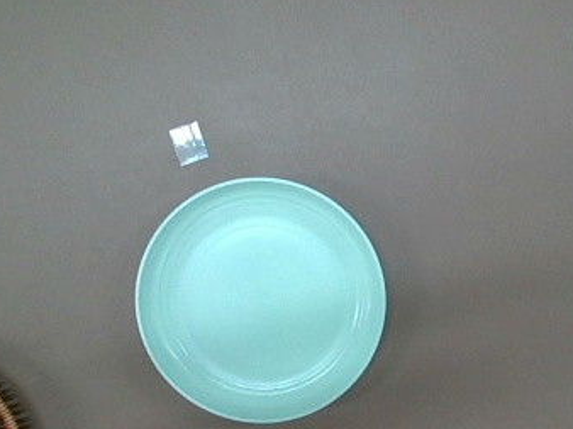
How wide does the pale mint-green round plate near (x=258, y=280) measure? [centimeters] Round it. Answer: 20 centimeters.
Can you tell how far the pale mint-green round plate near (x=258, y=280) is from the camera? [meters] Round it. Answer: 0.54 meters.
